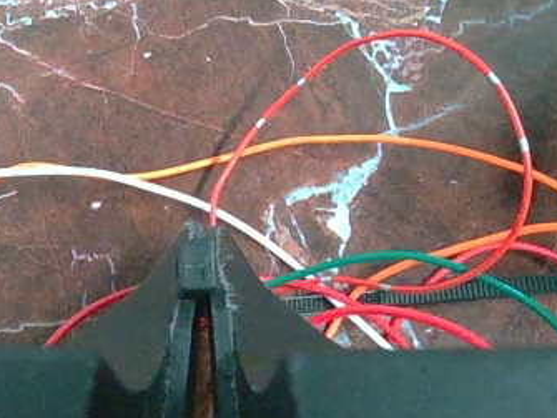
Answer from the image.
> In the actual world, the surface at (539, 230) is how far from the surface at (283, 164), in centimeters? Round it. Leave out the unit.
7
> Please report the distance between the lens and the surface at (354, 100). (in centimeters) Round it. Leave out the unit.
19
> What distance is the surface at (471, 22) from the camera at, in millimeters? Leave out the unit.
203
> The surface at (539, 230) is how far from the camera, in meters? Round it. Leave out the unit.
0.18
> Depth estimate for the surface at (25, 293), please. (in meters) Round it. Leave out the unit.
0.15
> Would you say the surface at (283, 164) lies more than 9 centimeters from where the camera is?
yes
